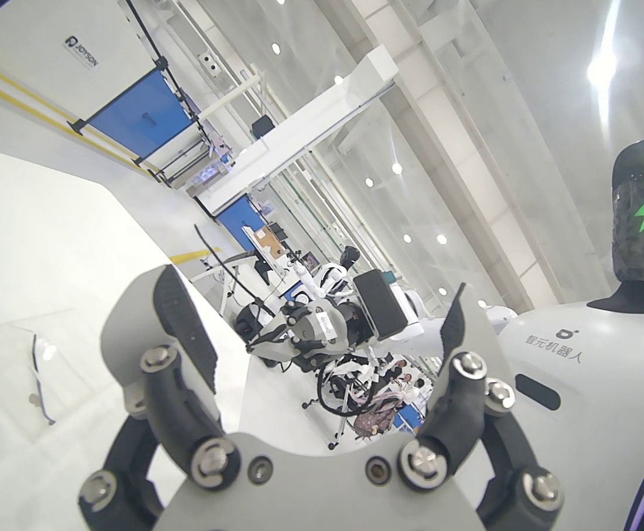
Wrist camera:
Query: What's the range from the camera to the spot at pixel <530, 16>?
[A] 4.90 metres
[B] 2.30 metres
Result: B
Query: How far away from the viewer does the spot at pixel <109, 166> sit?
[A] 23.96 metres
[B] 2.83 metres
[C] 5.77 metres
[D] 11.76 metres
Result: B
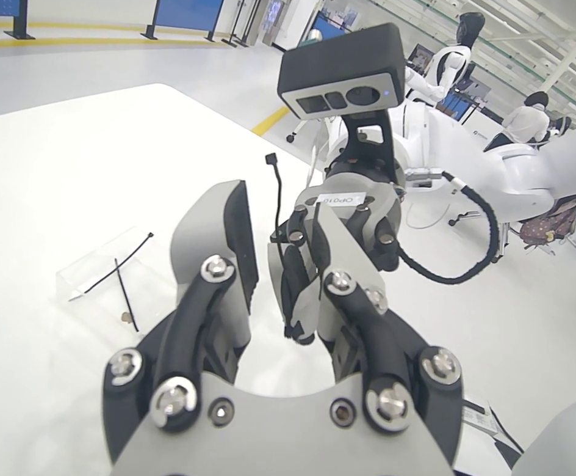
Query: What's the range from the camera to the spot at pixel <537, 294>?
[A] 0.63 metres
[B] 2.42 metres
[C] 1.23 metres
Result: B
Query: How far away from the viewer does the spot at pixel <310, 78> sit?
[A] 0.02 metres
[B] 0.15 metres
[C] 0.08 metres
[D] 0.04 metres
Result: B
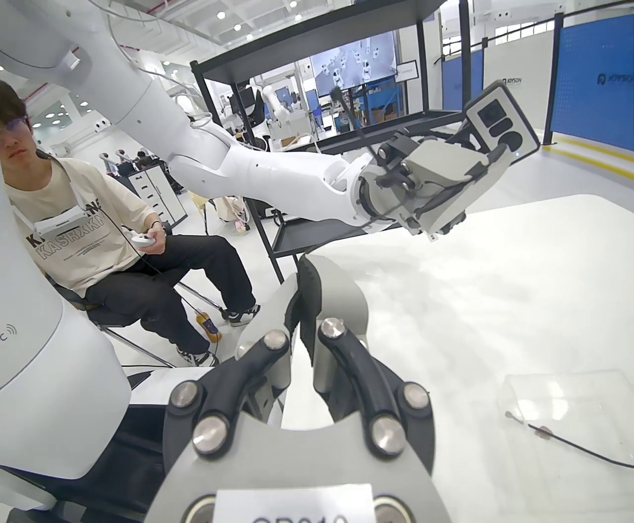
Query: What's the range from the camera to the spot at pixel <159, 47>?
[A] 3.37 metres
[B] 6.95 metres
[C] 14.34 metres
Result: A
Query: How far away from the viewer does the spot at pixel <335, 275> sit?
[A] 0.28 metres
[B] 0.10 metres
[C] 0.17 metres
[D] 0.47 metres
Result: B
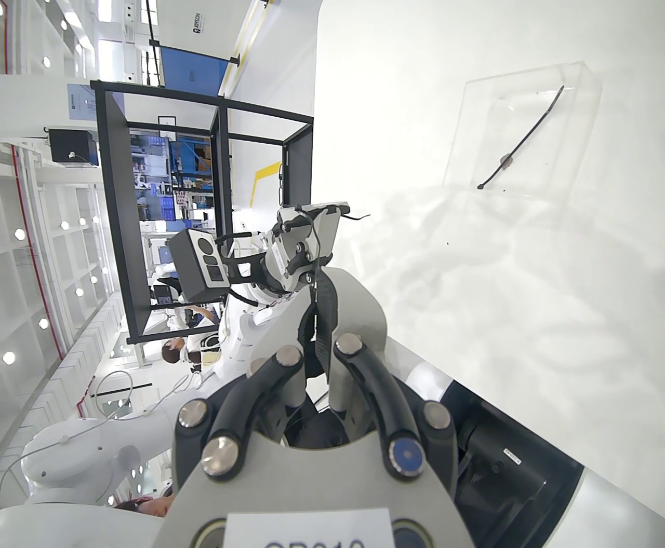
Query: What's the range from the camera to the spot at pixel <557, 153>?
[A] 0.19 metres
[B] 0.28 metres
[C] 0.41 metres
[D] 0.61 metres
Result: A
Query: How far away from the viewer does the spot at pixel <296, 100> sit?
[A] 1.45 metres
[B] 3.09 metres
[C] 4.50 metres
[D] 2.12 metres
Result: D
